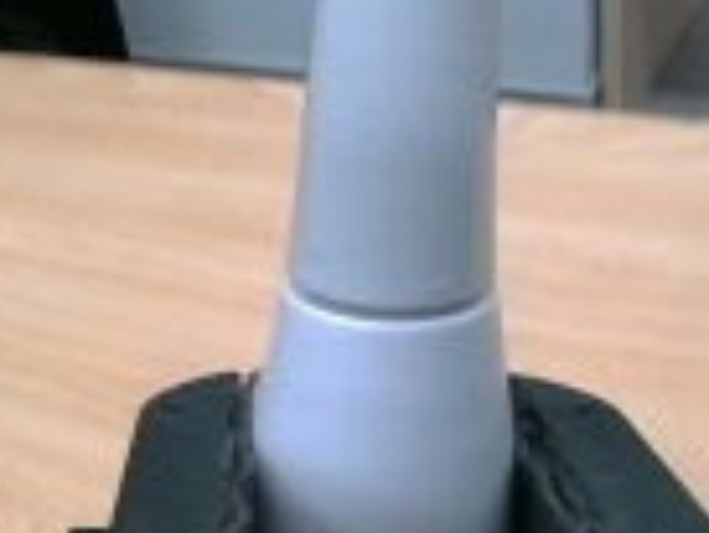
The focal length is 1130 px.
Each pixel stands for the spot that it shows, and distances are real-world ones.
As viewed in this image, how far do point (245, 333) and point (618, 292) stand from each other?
0.111m

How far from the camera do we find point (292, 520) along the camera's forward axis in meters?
0.089

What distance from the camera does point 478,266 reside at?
8.8 cm

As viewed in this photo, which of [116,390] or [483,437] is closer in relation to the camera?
[483,437]

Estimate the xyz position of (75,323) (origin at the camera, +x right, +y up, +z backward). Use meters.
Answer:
(-0.091, -0.019, -0.362)

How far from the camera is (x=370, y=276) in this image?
0.086 m

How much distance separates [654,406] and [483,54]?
226mm

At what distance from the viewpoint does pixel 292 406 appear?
0.290 ft

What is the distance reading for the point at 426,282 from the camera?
0.282 feet

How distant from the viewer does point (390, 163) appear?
8.4cm

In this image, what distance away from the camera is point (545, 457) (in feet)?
0.306

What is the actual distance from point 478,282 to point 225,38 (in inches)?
60.82

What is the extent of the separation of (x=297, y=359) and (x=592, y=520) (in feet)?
0.083

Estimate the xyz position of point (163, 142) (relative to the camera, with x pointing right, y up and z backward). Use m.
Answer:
(-0.077, 0.049, -0.453)

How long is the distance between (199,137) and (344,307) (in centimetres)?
37.6

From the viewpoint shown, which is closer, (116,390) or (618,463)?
(618,463)

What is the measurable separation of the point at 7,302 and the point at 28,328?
1.9cm

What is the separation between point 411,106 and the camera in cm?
8.4

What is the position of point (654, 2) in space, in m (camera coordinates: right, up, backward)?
(0.368, 0.322, -1.473)

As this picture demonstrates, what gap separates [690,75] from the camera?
155.1 cm
